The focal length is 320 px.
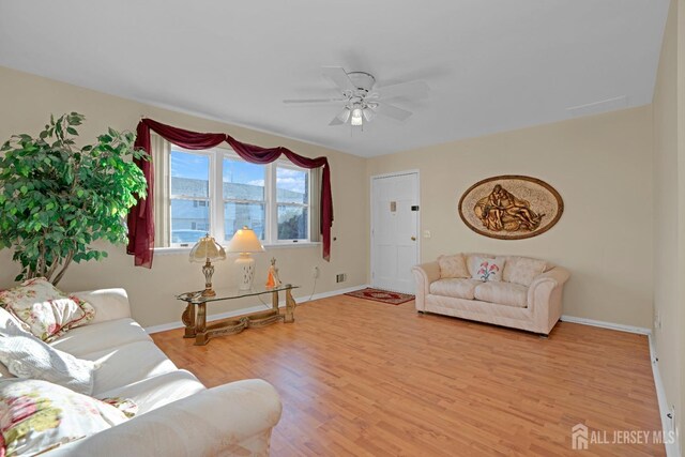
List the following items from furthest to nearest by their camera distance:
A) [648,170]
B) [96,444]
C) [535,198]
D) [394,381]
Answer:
1. [535,198]
2. [648,170]
3. [394,381]
4. [96,444]

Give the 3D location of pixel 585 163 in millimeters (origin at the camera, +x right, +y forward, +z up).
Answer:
(2982, 3893, 800)

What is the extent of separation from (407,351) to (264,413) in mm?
2323

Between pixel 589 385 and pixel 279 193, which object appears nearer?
pixel 589 385

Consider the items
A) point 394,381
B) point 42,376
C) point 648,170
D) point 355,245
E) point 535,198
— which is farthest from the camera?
point 355,245

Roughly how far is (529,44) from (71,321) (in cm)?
396

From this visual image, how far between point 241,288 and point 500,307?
10.1 ft

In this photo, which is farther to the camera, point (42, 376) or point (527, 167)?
point (527, 167)

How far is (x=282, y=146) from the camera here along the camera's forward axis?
4836mm

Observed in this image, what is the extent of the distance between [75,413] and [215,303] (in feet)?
10.9

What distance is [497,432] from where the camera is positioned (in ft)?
6.09

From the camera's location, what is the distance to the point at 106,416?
41.5 inches

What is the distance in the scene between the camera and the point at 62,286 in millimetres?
3047

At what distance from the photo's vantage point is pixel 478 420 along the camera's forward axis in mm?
1986

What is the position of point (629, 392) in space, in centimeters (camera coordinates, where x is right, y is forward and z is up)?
(208, 230, -119)

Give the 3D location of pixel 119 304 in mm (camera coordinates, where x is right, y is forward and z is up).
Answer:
(-1886, 2686, -642)

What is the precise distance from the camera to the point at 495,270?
4.24m

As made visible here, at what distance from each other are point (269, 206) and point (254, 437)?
3.95 metres

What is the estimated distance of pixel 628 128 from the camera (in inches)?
143

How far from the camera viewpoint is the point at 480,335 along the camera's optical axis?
354 centimetres

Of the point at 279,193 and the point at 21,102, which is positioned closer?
the point at 21,102

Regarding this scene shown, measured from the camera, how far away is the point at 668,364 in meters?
1.95

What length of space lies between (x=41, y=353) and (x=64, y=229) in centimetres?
144
